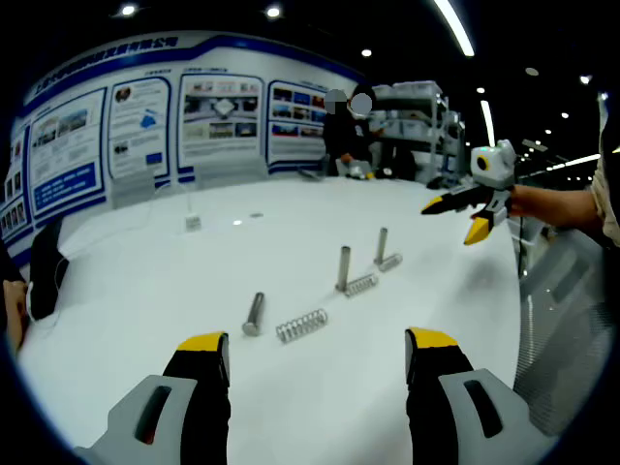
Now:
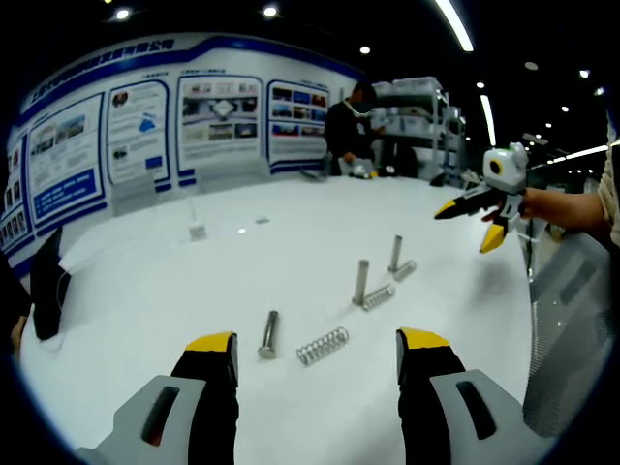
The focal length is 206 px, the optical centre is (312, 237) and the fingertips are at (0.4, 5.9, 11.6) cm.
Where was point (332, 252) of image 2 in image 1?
[320, 244]
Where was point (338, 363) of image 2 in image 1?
[317, 343]
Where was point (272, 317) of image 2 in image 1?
[258, 298]
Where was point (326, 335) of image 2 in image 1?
[306, 315]
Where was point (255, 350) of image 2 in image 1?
[239, 326]
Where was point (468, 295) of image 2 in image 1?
[453, 287]
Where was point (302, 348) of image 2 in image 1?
[282, 325]
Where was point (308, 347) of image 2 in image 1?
[287, 325]
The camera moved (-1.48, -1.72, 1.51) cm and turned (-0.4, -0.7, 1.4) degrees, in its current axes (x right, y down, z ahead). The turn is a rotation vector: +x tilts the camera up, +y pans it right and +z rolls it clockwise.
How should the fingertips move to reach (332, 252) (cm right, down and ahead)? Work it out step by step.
In image 1: (320, 244)
Lens distortion: small
Corrected for the turn = (320, 244) rotated by (0.4, 0.7, -1.4) degrees = (323, 242)
Parallax in y = 242 - 252 = -10 px
Pixels from centre = 242 - 237 = 5 px
Depth = (focal length * move down - pixels from centre * move ahead) / parallax = (206 * (-1.72) - 5 * 1.51) / (-10) = (-354.32 - 7.55) / (-10) = -361.87 / (-10) = 36.2 cm
Right of the camera = (x - centre x) * depth / focal length = (332 - 312) * 36.2 / 206 = 3.5 cm
Down from the camera = (y - centre y) * depth / focal length = (252 - 237) * 36.2 / 206 = 2.6 cm
From the fingertips = (right, down, depth) - fingertips = (3.5, 2.6, 36.2) - (0.4, 5.9, 11.6) = (3.1, -3.3, 24.6) cm
Between the fingers? no
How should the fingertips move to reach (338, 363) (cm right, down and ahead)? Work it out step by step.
In image 1: (317, 343)
Lens distortion: too large to triangulate
Depth ~ 16.2 cm
Right of the camera ~ 2.4 cm
Down from the camera ~ 11.6 cm
From the fingertips = (right, down, depth) - fingertips = (2.4, 11.6, 16.2) - (0.4, 5.9, 11.6) = (2.0, 5.7, 4.6) cm
Between the fingers? no
